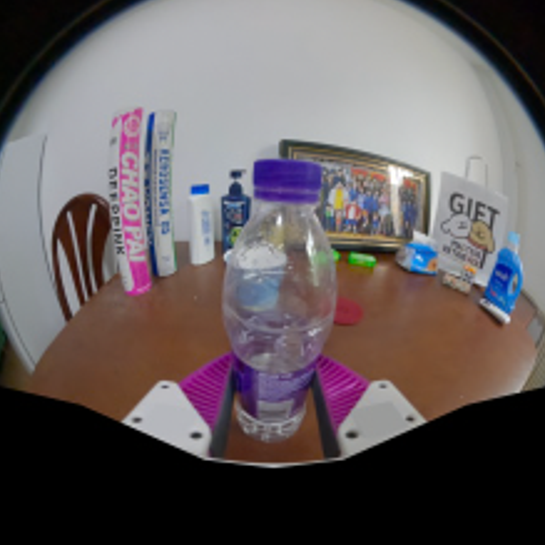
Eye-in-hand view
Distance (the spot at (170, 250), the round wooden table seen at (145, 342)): 24.6 cm.
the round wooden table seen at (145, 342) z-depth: 27.8 cm.
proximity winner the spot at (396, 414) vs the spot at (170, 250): The spot at (396, 414).
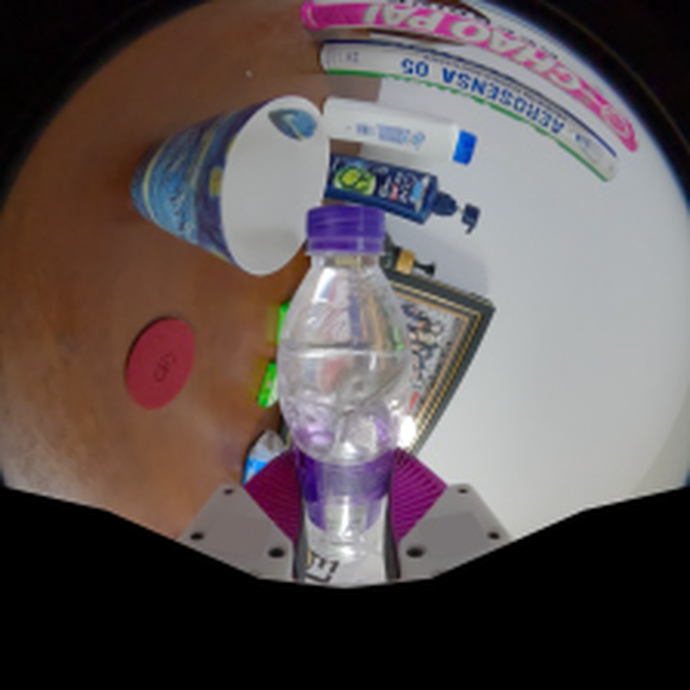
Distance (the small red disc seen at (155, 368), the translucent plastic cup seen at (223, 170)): 19.5 cm.
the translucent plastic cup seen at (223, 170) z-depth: 7.1 cm.
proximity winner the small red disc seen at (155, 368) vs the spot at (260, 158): The spot at (260, 158).
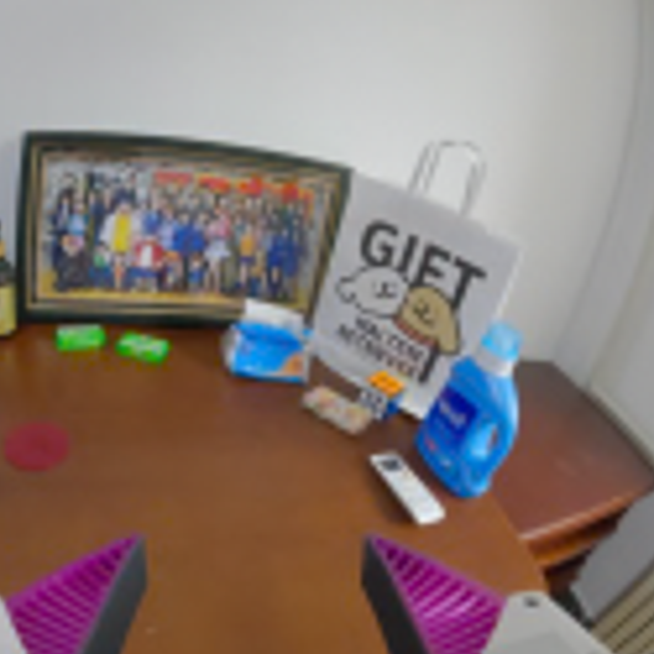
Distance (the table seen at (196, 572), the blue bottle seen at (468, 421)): 40.6 cm.
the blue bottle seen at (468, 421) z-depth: 60.8 cm.
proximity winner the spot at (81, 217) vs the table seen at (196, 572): The table seen at (196, 572).
